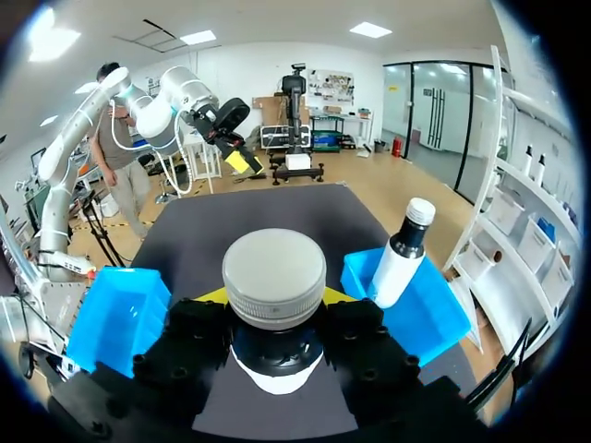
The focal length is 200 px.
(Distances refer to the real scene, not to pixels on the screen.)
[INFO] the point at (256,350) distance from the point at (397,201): 2.47 metres
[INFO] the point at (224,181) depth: 2.68 metres
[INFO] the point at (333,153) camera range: 3.63 metres
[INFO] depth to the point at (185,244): 0.45 metres
